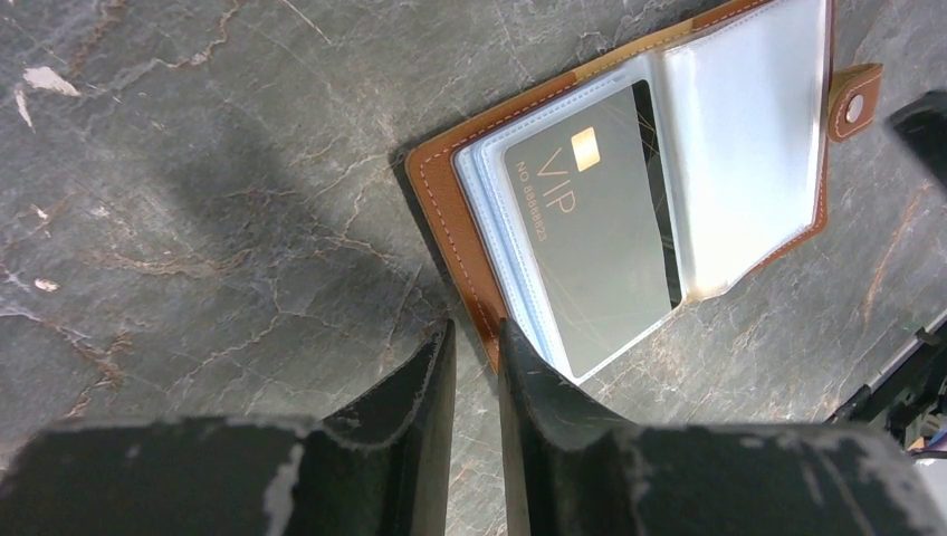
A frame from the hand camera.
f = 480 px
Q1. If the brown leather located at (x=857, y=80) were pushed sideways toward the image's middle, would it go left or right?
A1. left

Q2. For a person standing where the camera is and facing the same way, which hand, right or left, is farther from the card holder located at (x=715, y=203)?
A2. left

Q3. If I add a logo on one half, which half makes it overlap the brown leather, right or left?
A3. right

